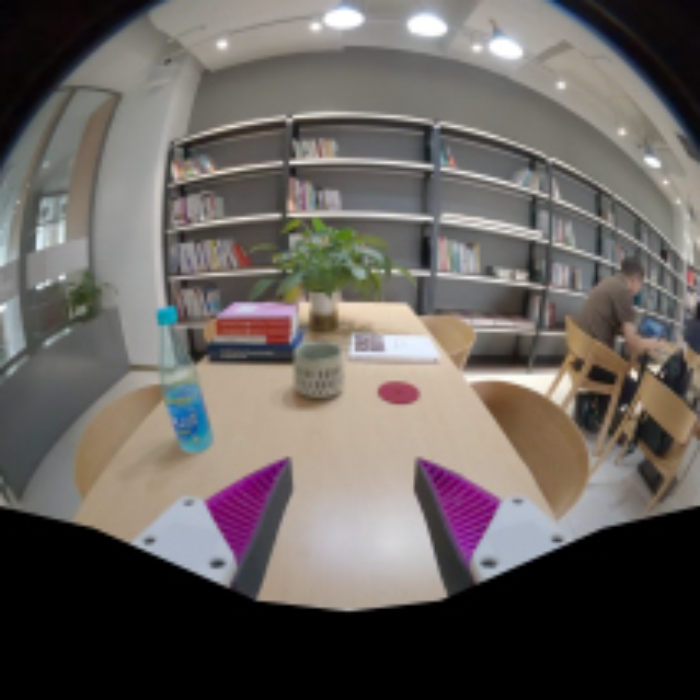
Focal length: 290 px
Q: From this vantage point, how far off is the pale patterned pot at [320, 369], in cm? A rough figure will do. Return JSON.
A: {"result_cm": 53}
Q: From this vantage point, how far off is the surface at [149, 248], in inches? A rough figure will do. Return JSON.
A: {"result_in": 71}
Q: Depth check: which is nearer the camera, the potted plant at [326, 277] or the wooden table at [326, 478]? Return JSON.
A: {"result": "wooden table"}
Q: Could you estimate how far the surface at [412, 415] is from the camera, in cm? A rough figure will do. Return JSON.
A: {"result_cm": 51}
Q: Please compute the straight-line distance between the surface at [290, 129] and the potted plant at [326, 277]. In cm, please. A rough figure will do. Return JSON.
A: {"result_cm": 166}
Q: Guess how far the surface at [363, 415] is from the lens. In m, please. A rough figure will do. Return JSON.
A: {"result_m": 0.51}
